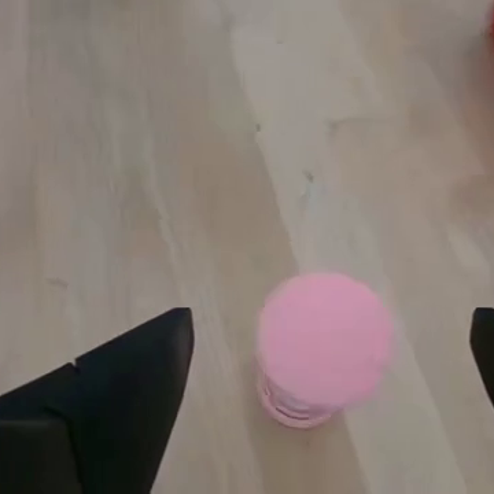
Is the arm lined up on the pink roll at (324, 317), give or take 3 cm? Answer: yep
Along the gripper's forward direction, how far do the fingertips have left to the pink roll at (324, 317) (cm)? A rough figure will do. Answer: 3
